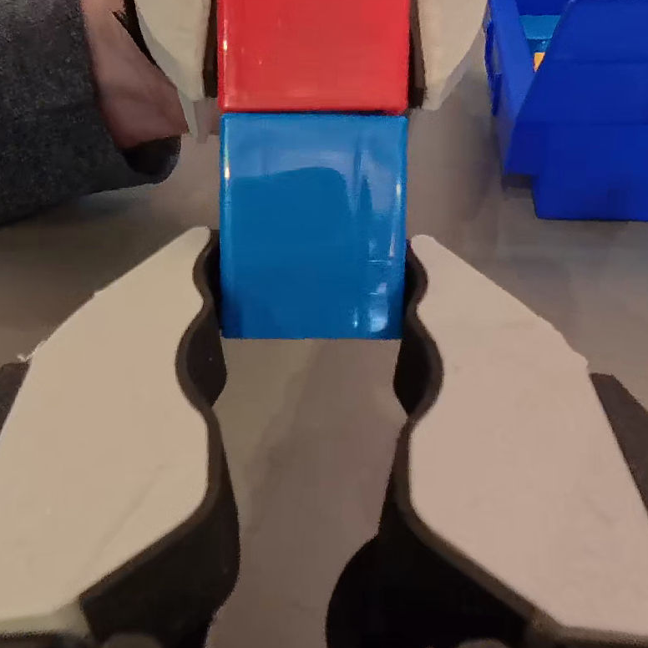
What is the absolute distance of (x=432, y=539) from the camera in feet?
0.232

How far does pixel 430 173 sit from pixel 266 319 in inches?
10.27

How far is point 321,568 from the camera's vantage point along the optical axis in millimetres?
193

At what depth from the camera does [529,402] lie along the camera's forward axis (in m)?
0.088

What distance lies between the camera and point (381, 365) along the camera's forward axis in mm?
252

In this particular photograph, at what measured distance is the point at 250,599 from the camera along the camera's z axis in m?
0.188

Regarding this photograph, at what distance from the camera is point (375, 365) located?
0.252m

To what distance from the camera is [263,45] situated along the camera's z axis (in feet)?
0.344

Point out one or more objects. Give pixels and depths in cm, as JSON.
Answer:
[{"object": "blue block", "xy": [311, 233], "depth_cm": 11.1}]

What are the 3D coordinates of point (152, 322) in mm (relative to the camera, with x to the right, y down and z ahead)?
(-25, -1, 99)

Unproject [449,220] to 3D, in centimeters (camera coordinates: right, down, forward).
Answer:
(5.9, -5.0, 31.9)

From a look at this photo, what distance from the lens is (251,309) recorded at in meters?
0.114
